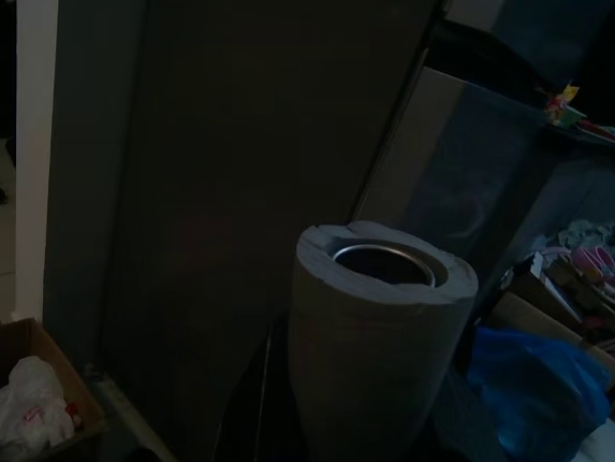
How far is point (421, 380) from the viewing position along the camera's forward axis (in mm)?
62

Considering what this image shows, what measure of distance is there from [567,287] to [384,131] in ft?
3.610

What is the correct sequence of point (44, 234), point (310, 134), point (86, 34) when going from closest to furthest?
point (310, 134) → point (86, 34) → point (44, 234)

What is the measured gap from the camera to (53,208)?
0.721 metres

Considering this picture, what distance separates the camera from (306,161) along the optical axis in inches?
19.89

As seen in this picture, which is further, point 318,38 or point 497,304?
point 497,304

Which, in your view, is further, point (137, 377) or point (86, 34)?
point (137, 377)

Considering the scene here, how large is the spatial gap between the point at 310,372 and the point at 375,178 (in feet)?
1.328

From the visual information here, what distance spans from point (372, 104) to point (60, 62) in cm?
47.1

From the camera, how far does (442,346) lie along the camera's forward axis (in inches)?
2.47

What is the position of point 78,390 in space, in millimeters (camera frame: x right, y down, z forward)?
(-391, 273, 737)

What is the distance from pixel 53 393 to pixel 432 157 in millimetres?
754

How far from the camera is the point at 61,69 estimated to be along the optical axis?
0.623m

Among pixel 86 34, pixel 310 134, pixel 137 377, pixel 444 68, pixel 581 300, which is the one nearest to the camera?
pixel 444 68

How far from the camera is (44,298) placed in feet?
2.618

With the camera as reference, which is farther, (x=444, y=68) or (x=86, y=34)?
(x=86, y=34)

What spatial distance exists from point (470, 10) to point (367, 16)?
9.8 centimetres

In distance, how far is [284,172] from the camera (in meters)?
0.528

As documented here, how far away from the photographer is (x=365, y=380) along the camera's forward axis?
6.1 centimetres

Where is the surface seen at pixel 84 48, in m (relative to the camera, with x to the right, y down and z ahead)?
(-0.327, -0.267, 0.631)

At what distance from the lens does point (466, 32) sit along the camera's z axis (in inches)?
15.44

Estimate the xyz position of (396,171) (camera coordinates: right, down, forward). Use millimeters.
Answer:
(91, -60, 442)

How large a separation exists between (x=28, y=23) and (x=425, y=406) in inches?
31.41
